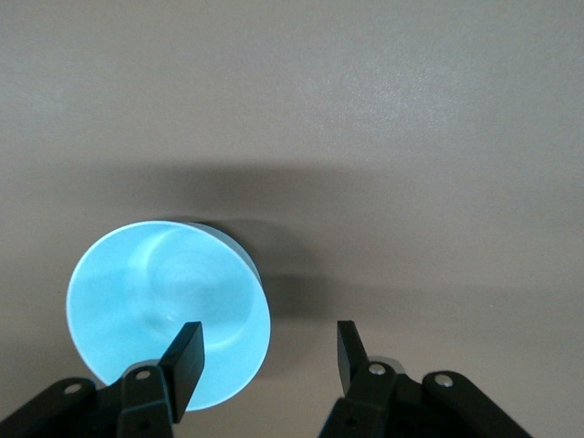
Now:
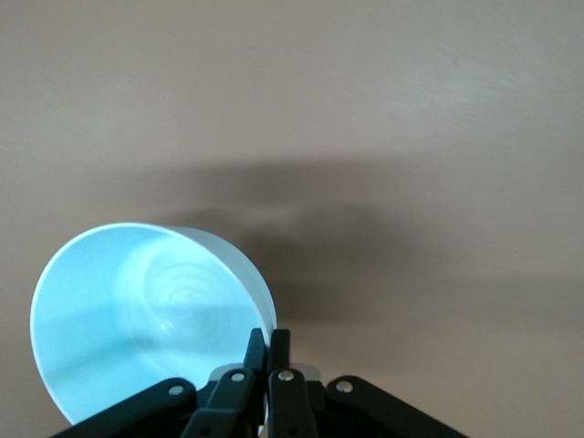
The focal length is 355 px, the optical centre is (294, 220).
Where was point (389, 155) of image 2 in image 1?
[171, 73]
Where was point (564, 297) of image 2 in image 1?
[328, 225]
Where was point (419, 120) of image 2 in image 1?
[198, 41]
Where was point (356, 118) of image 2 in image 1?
[140, 32]
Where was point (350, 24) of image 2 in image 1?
out of view
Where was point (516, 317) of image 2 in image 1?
[289, 243]
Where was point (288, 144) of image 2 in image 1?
[75, 53]
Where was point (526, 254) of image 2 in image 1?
[296, 181]
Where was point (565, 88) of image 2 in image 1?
[323, 23]
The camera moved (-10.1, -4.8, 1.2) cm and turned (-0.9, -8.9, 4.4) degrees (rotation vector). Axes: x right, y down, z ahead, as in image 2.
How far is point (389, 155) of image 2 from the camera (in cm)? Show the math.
Match in image 1: (171, 73)
Lens distortion: small
Corrected for the turn = (171, 73) rotated by (0.9, 8.9, -4.4) degrees = (219, 80)
Parallax in x = 219 - 389 = -170 px
Pixels from centre = 219 - 294 = -75 px
Depth = (focal length * move right - pixels from centre * move ahead) / parallax = (355 * (-10.1) - (-75) * 1.2) / (-170) = (-3585.5 - (-90)) / (-170) = -3495.5 / (-170) = 20.6 cm
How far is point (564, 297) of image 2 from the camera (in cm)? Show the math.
Match in image 1: (328, 225)
Lens distortion: small
Corrected for the turn = (328, 225) rotated by (0.9, 8.9, -4.4) degrees = (385, 215)
Parallax in x = 385 - 564 = -179 px
Pixels from centre = 385 - 294 = 91 px
Depth = (focal length * move right - pixels from centre * move ahead) / parallax = (355 * (-10.1) - 91 * 1.2) / (-179) = (-3585.5 - 109.2) / (-179) = -3694.7 / (-179) = 20.6 cm
